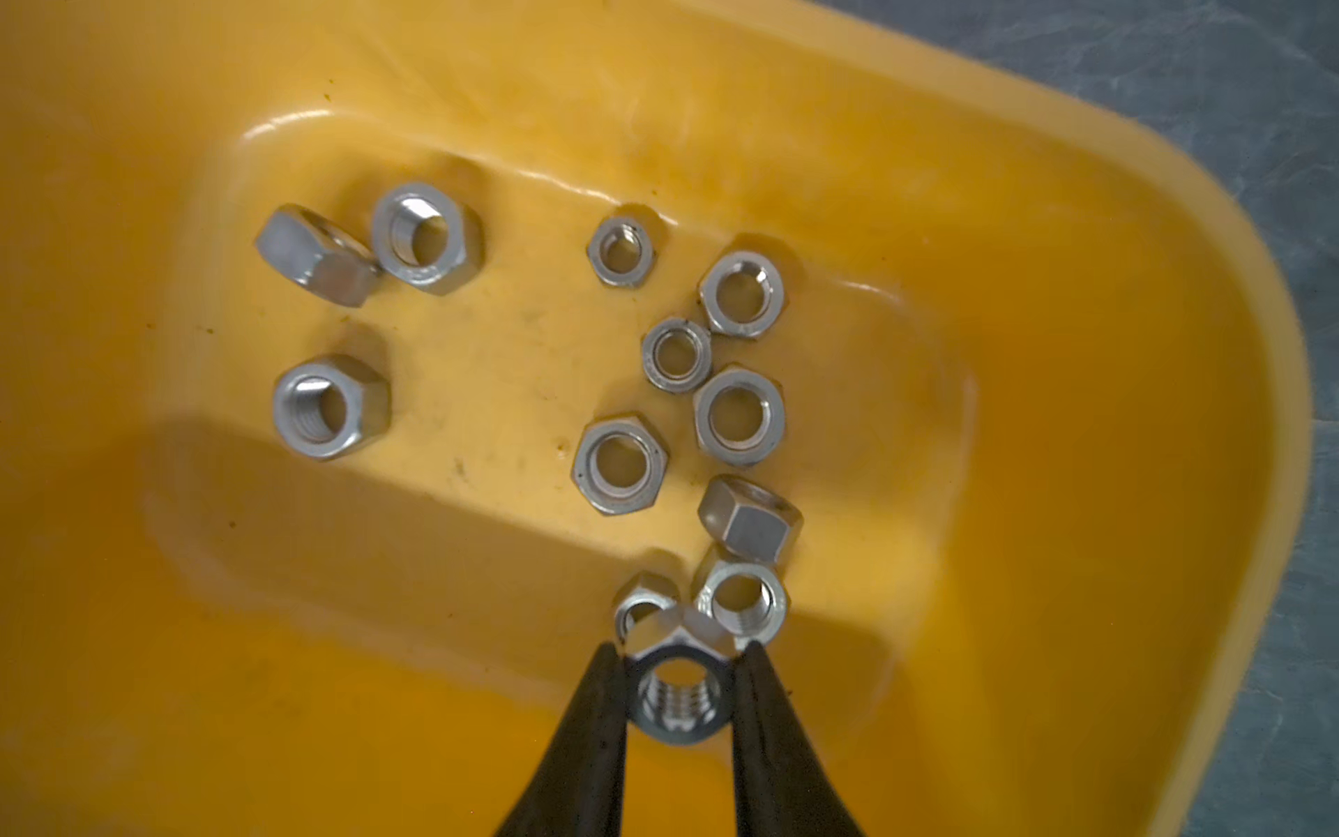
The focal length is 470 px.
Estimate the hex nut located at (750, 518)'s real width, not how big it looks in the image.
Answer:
1.0 inches
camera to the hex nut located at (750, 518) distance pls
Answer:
4.8 inches
